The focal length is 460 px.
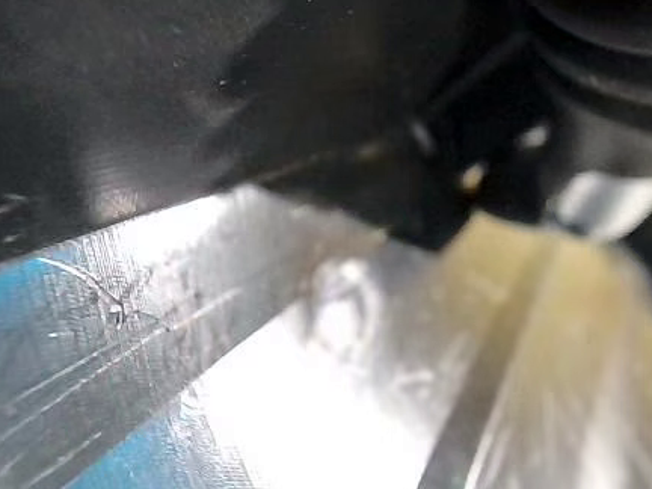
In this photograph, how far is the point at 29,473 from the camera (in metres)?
0.05

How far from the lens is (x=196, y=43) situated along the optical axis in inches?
2.09

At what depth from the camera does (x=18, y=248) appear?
4.9 centimetres

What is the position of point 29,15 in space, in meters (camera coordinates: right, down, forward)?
(-0.027, -0.021, 0.040)

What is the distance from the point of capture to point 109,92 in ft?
0.16

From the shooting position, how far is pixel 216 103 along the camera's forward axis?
0.06 metres

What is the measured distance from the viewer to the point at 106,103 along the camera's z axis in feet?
0.16

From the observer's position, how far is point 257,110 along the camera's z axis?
66 millimetres

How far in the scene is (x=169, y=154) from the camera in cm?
6.0

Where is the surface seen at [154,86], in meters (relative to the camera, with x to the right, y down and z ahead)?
(-0.021, -0.019, 0.053)

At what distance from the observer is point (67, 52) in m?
0.04
